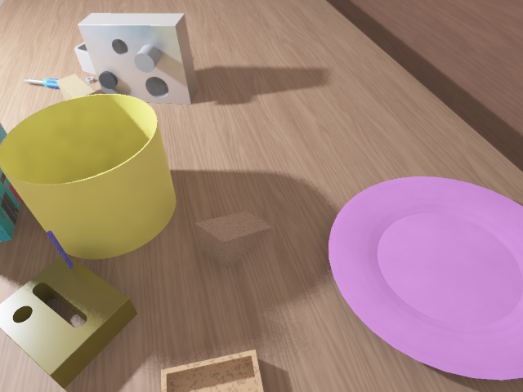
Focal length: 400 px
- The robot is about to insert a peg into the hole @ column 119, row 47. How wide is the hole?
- 2.5 cm.
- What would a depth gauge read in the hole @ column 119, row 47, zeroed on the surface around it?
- 2.3 cm.
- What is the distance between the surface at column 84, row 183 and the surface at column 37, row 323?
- 13.1 cm.
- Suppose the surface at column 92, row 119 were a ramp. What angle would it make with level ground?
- 89°.
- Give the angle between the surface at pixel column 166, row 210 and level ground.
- 88°.
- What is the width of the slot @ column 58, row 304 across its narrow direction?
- 1.4 cm.
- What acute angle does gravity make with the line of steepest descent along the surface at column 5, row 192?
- 0°.
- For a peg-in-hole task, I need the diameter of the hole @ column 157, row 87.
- 3.9 cm.
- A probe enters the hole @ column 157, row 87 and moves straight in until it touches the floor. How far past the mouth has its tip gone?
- 4.3 cm.
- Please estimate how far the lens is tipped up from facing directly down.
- 46°.
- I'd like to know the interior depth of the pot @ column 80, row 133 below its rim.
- 11.0 cm.
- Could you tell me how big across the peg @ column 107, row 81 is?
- 2.8 cm.
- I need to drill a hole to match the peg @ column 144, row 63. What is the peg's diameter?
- 3.0 cm.
